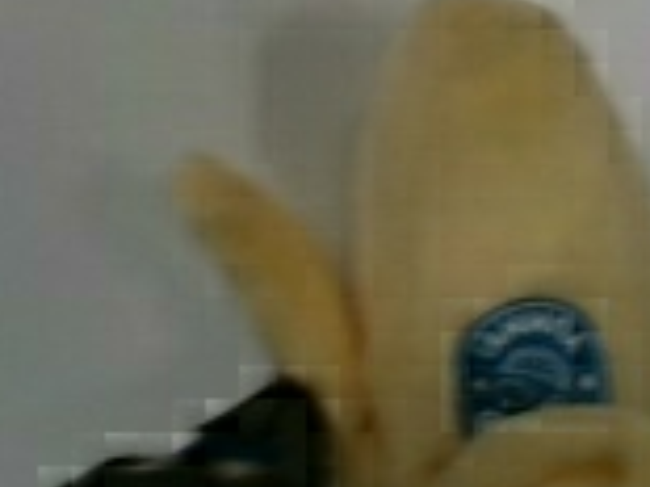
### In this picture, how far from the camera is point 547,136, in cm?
15.7 cm

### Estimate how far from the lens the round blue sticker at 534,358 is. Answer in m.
0.156 m

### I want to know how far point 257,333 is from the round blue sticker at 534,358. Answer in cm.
3.6 cm

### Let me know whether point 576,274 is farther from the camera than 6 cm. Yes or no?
yes

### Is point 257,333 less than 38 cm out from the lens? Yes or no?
yes

